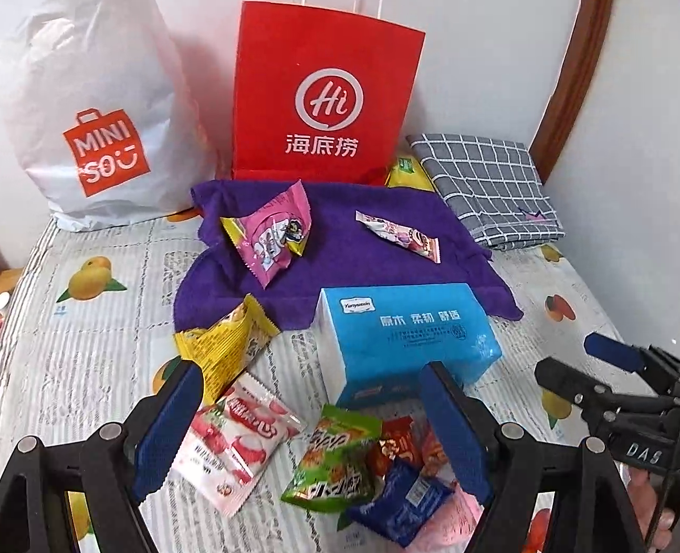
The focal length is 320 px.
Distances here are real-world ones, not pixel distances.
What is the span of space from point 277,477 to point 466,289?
0.792 feet

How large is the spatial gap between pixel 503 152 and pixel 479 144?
0.07 meters

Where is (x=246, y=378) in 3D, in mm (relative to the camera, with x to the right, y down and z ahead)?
(-76, 84, 248)

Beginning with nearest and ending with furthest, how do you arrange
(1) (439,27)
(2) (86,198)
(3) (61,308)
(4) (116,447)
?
(4) (116,447)
(3) (61,308)
(2) (86,198)
(1) (439,27)

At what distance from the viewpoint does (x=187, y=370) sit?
9.5 cm

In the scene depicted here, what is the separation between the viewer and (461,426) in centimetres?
7.9

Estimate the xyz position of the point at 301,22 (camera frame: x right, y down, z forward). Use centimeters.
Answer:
(-3.4, -27.7, 27.1)

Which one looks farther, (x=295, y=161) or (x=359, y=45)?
(x=295, y=161)

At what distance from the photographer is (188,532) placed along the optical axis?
0.15 meters

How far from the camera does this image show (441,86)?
48.7 centimetres

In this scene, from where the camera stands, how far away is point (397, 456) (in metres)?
0.21

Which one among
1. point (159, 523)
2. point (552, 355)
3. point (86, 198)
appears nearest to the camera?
point (159, 523)

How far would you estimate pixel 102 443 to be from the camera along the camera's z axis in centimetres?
5.6

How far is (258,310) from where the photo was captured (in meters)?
0.24

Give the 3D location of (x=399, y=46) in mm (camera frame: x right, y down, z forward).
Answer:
(80, -281, 320)

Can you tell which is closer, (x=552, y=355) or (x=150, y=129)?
(x=150, y=129)

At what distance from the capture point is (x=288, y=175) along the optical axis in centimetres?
41.8

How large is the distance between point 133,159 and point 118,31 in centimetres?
14.9

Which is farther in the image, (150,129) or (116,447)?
(150,129)

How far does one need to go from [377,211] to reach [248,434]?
0.35 meters

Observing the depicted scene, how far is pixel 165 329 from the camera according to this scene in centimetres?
26.2

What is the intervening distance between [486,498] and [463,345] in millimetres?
207

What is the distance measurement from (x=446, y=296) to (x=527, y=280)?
25.2cm
